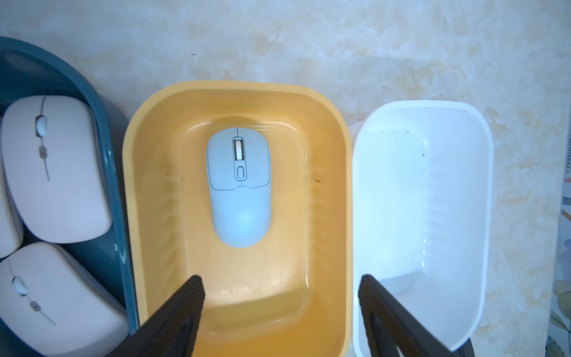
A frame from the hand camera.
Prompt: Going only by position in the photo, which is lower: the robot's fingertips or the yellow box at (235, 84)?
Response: The robot's fingertips are lower in the photo.

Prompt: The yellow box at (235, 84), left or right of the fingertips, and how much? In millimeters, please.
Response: Lining my fingers up with the yellow box at (235, 84) takes a sideways move of 33 mm to the left.

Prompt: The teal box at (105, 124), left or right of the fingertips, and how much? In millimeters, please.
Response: Lining my fingers up with the teal box at (105, 124) takes a sideways move of 108 mm to the left.

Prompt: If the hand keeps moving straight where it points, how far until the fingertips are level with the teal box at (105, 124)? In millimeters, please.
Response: Projected onto the approach axis, the distance from the fingertips to the teal box at (105, 124) comes to 59 mm.

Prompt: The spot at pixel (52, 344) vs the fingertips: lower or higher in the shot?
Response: The spot at pixel (52, 344) is lower in the shot.

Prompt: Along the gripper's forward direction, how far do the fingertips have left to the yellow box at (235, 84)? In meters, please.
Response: The axial distance from the jaws to the yellow box at (235, 84) is 0.09 m.

